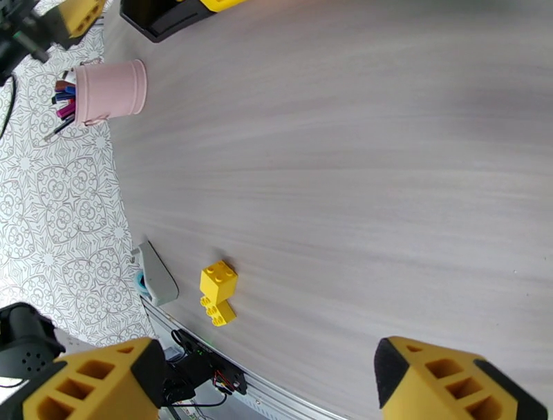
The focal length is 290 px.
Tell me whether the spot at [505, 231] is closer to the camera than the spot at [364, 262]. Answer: Yes
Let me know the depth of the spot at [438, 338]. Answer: 7.5 inches
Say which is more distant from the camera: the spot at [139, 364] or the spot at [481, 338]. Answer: The spot at [481, 338]
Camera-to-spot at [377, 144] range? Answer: 7.4 inches
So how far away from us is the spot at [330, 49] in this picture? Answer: 7.3 inches
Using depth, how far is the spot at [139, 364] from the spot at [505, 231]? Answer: 8.0 inches
